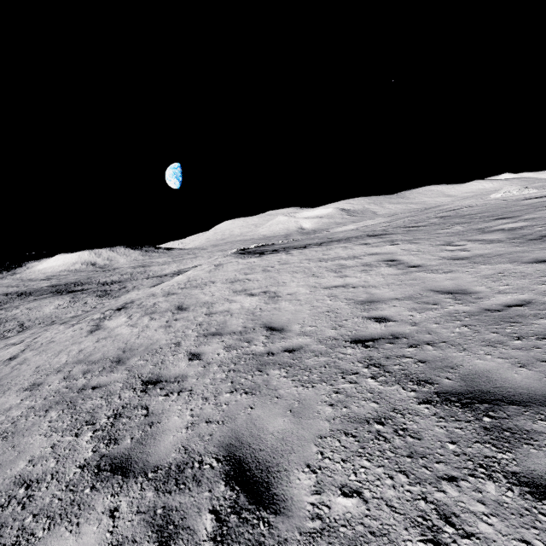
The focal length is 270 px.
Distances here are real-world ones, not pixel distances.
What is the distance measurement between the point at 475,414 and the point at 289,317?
188 inches

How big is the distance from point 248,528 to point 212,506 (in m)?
0.43

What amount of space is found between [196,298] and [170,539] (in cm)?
1058

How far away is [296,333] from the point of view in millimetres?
6031

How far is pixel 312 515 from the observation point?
2053 mm

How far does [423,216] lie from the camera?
2269 cm

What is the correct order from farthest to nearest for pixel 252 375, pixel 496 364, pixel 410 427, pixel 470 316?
pixel 470 316 → pixel 252 375 → pixel 496 364 → pixel 410 427

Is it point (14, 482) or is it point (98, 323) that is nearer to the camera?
point (14, 482)

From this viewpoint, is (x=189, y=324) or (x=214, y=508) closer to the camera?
(x=214, y=508)

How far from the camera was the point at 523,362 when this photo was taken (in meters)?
3.24

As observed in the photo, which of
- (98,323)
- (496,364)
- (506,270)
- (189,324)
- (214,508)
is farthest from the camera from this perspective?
(98,323)

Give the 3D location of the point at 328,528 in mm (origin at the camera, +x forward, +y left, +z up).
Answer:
(1938, -391, -1813)

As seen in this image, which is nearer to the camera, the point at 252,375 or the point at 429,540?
the point at 429,540

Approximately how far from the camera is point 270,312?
794 centimetres

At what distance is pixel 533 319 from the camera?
4.23 meters

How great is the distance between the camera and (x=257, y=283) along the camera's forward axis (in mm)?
11828

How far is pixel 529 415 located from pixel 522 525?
116 cm

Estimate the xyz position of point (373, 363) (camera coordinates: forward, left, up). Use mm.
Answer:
(4055, -1489, -1337)

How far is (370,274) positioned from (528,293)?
4356 mm

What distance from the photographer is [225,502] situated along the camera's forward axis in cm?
237

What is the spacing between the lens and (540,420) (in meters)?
2.38

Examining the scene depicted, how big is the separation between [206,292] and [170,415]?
361 inches

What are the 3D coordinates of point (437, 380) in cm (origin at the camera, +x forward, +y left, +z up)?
(329, -198, -129)
